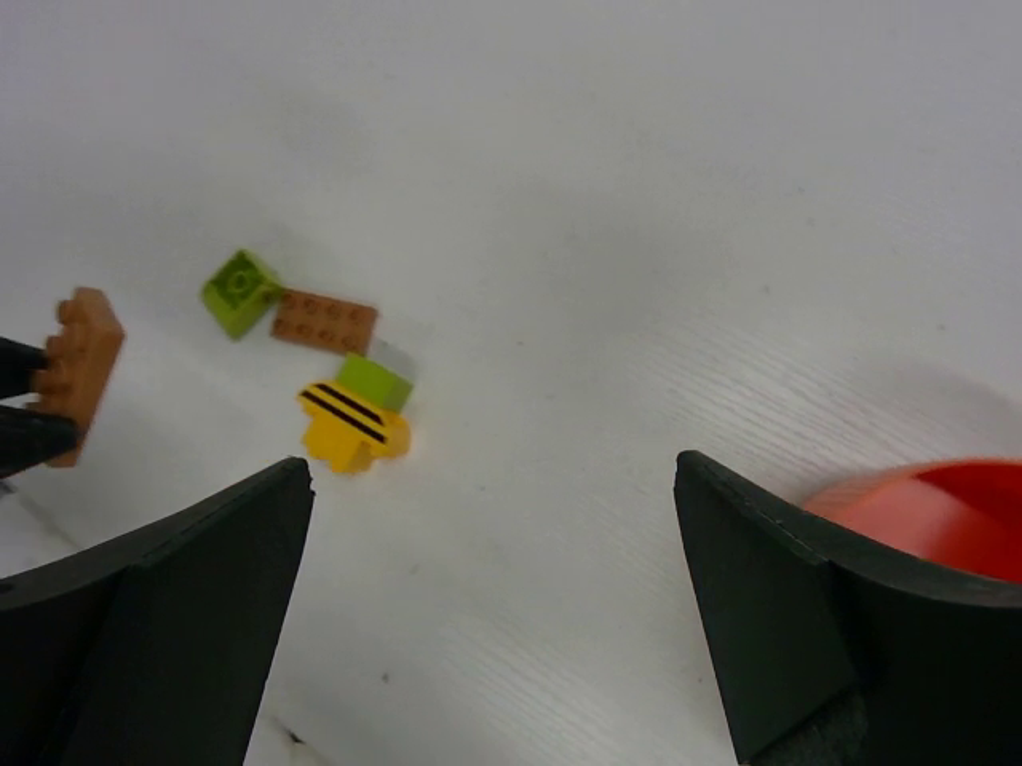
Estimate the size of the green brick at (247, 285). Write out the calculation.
Actual size ~ 4.5 cm
Edges: (215, 318), (266, 267)
Apparent size = sqrt((266 - 215)**2 + (318 - 267)**2) = 72 px
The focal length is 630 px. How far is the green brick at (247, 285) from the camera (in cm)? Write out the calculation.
Depth = focal length * actual size / apparent size = 630 * 4.5 / 72 = 39.4 cm
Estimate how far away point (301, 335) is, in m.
0.376
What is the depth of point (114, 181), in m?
0.440
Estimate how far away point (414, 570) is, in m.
0.353
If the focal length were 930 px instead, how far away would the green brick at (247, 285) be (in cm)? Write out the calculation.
Depth = focal length * actual size / apparent size = 930 * 4.5 / 72 = 58.1 cm
